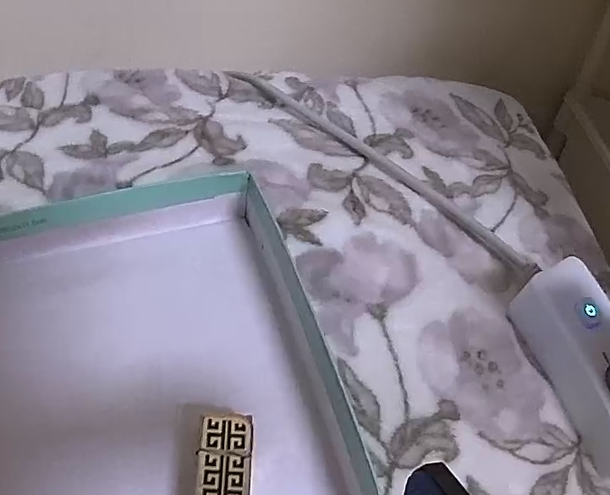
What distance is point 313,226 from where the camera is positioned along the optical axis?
280 mm

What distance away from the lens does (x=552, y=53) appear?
1.371 feet

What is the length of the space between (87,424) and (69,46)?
275mm

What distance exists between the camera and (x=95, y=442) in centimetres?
18.6

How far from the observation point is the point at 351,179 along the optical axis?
30.7cm

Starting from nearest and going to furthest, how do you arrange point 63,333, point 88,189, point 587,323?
point 63,333 < point 587,323 < point 88,189

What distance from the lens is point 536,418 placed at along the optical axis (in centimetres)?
23.5

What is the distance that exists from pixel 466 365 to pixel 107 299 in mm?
177

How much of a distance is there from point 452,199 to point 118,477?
0.807 ft

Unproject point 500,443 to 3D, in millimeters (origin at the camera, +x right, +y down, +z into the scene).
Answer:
(97, 88, 223)

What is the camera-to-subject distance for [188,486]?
18.3 cm

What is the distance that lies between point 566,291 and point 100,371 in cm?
23.4

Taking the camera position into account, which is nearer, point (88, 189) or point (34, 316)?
point (34, 316)

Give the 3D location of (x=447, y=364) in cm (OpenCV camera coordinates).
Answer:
(7.1, 5.4, 24.4)

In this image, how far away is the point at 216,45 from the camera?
14.24 inches

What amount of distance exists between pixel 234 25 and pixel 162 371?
25.9 cm

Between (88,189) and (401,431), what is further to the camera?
(88,189)

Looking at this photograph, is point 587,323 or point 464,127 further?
point 464,127

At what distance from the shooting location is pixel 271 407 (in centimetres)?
21.1

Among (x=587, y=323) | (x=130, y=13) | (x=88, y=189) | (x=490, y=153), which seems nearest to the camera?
(x=587, y=323)

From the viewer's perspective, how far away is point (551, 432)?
232mm

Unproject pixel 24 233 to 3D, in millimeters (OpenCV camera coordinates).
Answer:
(-133, -9, 224)

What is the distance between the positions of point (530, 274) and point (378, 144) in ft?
0.416
